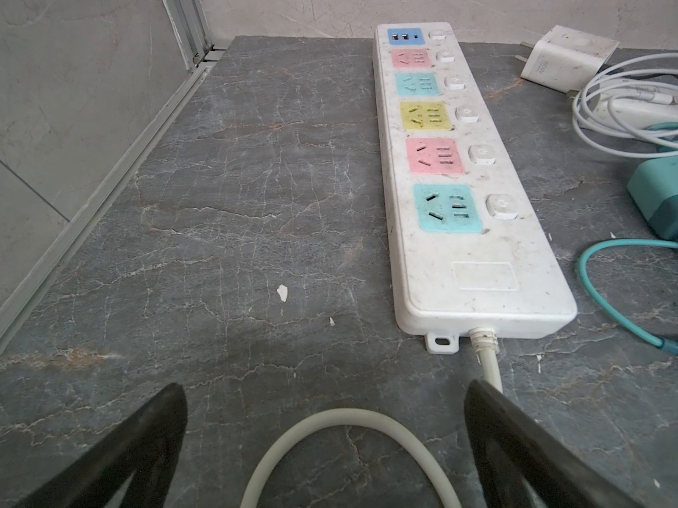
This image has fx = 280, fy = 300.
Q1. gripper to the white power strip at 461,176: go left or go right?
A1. right

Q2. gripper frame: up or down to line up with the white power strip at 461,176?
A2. up

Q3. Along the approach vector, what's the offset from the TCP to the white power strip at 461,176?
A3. 4.6 inches

